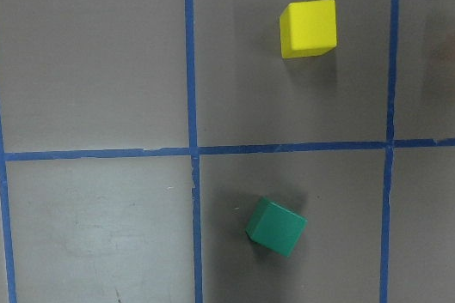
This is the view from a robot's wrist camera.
**Question:** Ignore everything else; how wide is the yellow cube at 307,21? Answer in a sentence.
**Answer:** I'd estimate 0.059 m.

**Question:** Measure the width of the green cube at 274,227 from the image. Answer in a sentence.
**Answer:** I'd estimate 0.060 m.

**Question:** What's the camera depth reading for the green cube at 274,227? Tell me briefly.
**Answer:** 0.452 m from the camera.

